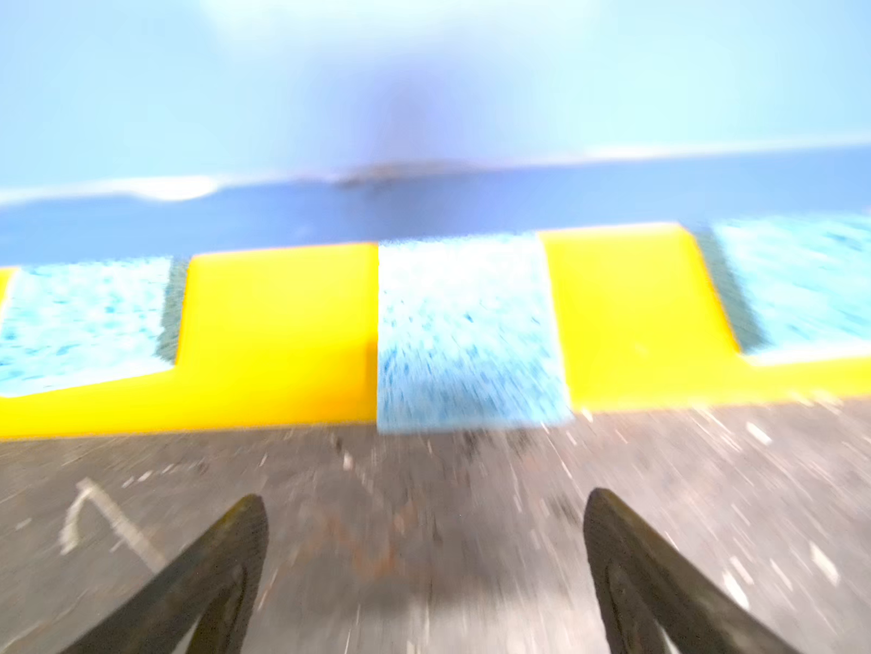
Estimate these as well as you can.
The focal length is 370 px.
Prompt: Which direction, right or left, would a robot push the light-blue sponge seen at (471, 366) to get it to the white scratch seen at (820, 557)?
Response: right

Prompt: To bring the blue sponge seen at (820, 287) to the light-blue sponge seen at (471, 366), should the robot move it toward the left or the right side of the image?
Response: left

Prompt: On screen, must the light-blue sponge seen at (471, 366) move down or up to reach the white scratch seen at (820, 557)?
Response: down

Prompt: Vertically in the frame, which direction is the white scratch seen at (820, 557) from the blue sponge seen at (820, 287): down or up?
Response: down

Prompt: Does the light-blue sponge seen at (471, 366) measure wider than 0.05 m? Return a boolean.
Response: true

